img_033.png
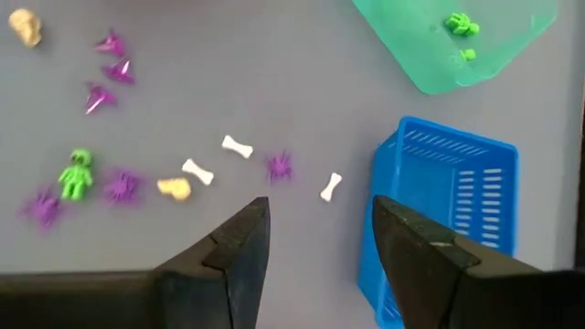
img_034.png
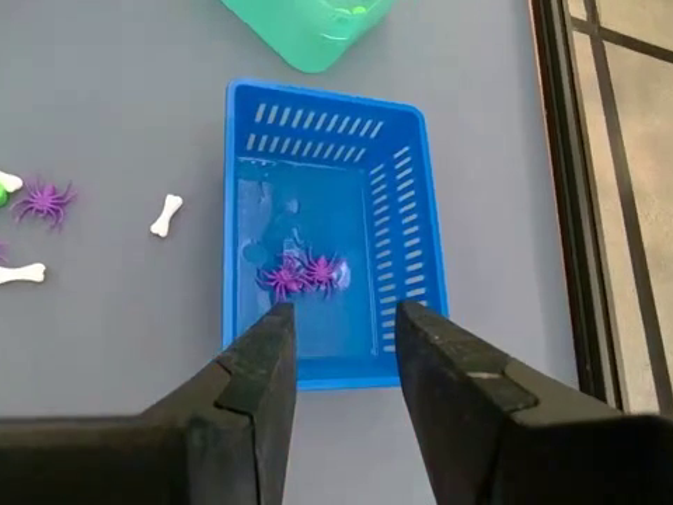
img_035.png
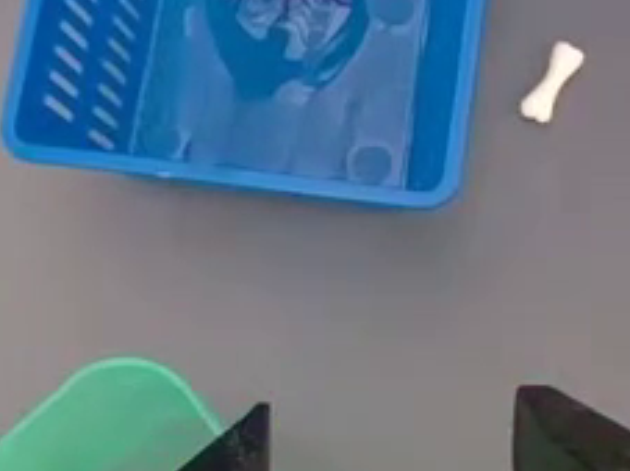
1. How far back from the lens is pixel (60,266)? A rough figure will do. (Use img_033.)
21 cm
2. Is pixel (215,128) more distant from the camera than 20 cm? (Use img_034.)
Yep
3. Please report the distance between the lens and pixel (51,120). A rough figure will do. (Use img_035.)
23 cm
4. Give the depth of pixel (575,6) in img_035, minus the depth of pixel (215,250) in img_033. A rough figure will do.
21 cm
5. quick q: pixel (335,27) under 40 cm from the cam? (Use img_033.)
Yep
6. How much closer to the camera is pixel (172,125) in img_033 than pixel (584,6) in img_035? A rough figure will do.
4 cm
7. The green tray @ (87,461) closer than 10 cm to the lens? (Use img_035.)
Nope
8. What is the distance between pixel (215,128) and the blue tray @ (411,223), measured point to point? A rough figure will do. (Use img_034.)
13 cm
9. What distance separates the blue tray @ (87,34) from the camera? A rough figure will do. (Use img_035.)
25 cm
